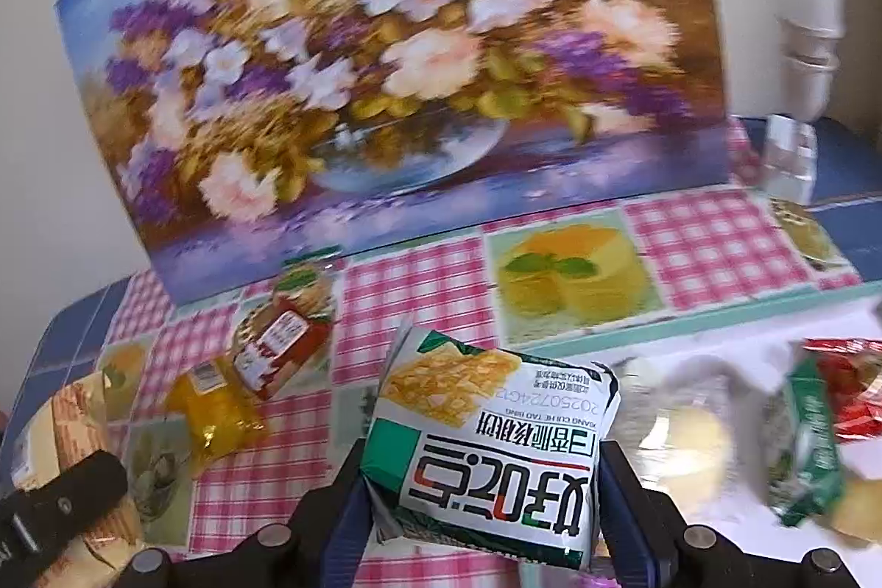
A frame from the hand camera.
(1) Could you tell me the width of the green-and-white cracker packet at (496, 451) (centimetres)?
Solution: 5.7 cm
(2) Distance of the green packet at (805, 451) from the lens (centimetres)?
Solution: 17.4 cm
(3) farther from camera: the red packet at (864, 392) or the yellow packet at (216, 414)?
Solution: the yellow packet
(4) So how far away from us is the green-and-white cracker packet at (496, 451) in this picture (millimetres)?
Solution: 106 mm
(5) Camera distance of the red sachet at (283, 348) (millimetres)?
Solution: 320 mm
